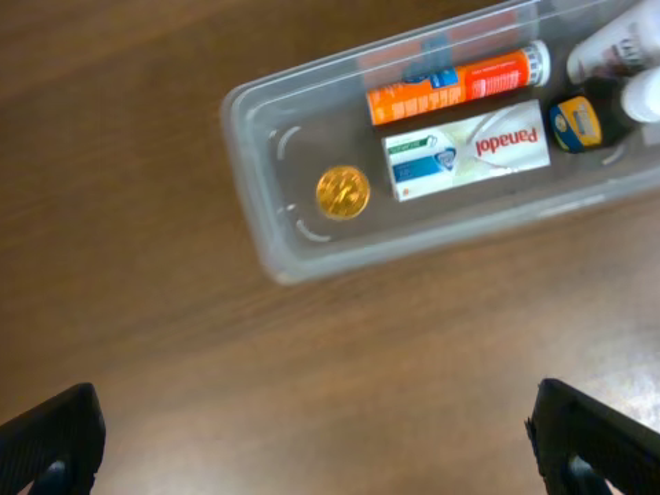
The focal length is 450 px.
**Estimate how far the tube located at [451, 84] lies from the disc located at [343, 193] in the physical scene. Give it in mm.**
121 mm

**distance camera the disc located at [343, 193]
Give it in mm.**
334 mm

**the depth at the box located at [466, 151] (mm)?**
345 mm

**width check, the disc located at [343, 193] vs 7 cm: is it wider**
no

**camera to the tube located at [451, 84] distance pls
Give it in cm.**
34.4 cm

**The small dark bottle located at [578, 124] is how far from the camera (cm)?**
32.1 cm

